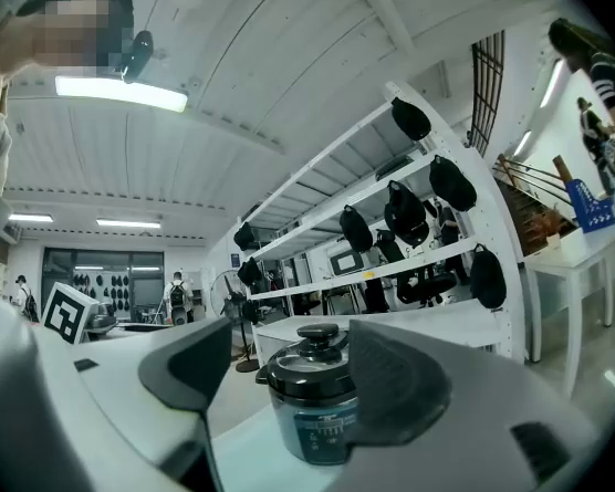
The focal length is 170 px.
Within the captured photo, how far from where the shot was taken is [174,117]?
106.4 cm

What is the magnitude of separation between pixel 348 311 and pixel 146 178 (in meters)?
4.543

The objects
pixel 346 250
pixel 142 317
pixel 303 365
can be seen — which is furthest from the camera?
pixel 142 317

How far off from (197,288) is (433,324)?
4812mm

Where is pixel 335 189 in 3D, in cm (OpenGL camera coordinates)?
(29.0, 56.4, -163.3)

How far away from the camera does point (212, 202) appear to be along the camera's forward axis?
2.973 metres

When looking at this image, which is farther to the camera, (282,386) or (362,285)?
(362,285)

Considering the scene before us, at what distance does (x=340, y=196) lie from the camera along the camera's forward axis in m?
1.700

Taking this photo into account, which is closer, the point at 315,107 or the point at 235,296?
the point at 315,107

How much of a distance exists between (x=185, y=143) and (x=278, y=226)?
163.0 cm

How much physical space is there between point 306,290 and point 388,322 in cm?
63.4

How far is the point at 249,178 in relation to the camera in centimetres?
260.6

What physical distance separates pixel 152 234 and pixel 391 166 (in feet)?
17.271

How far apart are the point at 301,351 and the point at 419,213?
0.712 metres

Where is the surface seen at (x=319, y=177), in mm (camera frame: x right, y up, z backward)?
(104, 572, -1342)

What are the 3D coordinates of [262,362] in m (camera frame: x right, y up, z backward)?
(-0.467, -1.298, -1.608)

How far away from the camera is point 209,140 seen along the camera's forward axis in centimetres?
165.7

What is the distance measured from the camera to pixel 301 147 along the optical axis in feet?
6.689

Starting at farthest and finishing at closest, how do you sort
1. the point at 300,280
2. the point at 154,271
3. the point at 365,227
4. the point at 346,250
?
the point at 300,280 > the point at 154,271 > the point at 346,250 > the point at 365,227

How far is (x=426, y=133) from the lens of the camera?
0.635 meters

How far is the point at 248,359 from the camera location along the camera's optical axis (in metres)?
2.097

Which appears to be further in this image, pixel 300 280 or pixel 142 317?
pixel 300 280

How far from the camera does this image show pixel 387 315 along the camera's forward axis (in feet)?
4.137
